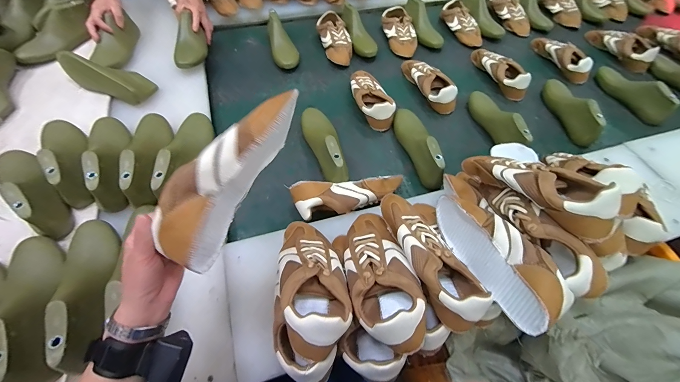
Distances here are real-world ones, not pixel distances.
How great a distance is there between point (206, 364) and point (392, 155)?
59.4 cm

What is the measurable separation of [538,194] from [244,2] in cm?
112.6

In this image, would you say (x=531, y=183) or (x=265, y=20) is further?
(x=265, y=20)

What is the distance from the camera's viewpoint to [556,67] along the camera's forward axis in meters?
1.03

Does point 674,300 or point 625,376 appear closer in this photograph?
point 625,376

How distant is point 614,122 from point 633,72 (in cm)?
31.3

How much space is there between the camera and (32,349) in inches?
16.67

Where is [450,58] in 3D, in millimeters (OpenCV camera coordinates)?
(387, -465, 1031)

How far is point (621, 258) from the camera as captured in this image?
524 mm

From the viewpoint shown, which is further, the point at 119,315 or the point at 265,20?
the point at 265,20

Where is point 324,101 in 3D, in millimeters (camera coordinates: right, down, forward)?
(-47, -270, 889)

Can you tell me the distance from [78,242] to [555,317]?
2.467 ft

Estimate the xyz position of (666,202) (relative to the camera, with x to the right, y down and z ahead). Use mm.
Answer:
(784, 28, 706)

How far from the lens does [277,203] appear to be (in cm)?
68.5

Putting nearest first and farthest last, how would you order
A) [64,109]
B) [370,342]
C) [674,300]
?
1. [370,342]
2. [674,300]
3. [64,109]

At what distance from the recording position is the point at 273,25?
961mm

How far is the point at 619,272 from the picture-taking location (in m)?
0.62

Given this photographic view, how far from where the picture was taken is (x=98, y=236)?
0.55m

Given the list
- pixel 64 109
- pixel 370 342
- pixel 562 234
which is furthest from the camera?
pixel 64 109

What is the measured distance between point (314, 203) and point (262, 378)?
1.001 ft

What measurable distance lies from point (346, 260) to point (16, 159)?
0.73 m

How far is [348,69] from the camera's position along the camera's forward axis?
97.5cm

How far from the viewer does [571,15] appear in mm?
1178
